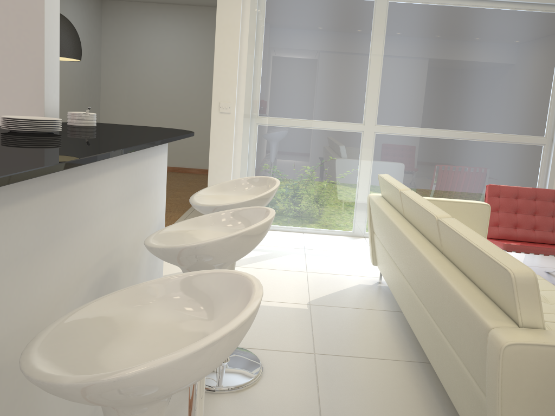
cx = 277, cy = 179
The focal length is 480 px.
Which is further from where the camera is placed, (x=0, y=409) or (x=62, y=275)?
(x=62, y=275)

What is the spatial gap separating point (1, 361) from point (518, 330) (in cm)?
143

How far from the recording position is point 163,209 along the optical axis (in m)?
2.44

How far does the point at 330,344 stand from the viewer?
2.87 m

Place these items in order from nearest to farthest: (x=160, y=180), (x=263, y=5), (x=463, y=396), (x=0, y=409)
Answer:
(x=0, y=409) → (x=463, y=396) → (x=160, y=180) → (x=263, y=5)

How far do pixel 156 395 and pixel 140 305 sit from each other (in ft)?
1.15

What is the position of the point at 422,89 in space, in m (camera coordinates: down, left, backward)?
(-0.98, -1.57, -5.20)

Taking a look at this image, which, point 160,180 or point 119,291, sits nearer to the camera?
point 119,291

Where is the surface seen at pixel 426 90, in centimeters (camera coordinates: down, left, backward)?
(-96, -161, -520)

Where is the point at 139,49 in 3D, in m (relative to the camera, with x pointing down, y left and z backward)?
(-2.49, 2.64, -9.19)

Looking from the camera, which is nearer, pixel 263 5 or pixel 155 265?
pixel 155 265

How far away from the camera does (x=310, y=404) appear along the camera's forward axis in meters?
2.26

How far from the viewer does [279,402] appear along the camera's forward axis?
2.26m

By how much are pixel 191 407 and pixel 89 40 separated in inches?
326

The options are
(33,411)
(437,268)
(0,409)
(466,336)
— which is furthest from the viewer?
(437,268)

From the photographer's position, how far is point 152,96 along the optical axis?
9.31 meters

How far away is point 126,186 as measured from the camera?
6.05 feet

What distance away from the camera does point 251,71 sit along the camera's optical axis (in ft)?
16.9

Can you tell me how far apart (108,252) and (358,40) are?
13.5 feet

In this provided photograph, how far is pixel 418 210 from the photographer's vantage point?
8.57 ft

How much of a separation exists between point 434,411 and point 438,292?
654 mm

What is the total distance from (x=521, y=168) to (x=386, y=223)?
2.92 metres

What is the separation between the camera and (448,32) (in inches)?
201
